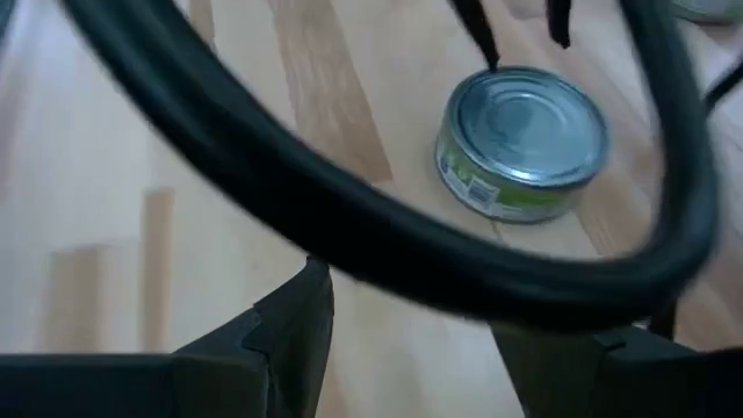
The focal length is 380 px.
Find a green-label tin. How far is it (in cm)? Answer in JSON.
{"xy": [523, 144], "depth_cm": 18.1}
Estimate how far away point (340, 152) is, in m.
0.217
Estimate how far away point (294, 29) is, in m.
0.271
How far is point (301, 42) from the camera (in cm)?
26.4
